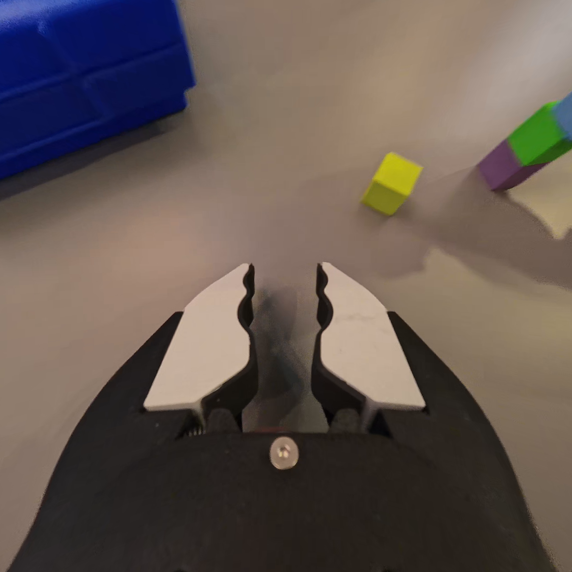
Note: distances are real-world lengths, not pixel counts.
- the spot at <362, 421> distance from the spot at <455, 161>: 22.2 centimetres
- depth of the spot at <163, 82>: 15.6 centimetres
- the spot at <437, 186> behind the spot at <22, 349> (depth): 4.2 centimetres
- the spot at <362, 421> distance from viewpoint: 6.4 centimetres
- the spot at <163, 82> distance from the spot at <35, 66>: 6.2 centimetres
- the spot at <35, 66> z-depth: 12.1 centimetres
